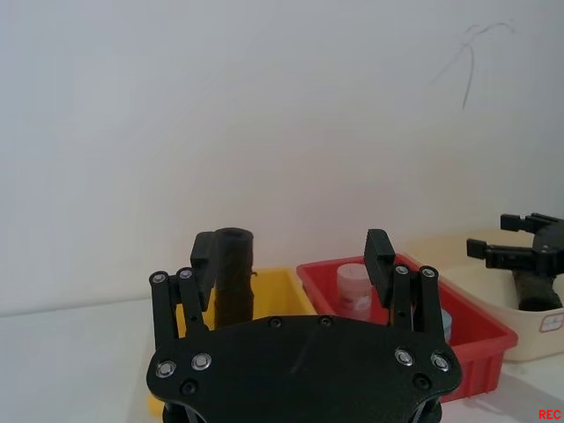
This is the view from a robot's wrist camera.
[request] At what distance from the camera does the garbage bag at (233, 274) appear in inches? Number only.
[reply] 16.2
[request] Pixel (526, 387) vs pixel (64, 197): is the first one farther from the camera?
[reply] No.
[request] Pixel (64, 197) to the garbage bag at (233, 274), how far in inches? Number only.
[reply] 12.4
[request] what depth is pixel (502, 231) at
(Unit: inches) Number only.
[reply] 25.3
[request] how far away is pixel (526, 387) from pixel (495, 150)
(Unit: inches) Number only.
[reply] 17.2
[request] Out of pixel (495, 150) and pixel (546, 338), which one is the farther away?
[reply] pixel (495, 150)
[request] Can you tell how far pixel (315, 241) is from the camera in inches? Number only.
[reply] 25.0
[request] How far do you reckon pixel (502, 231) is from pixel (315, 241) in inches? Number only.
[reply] 13.8
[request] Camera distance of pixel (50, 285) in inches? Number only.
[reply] 22.1
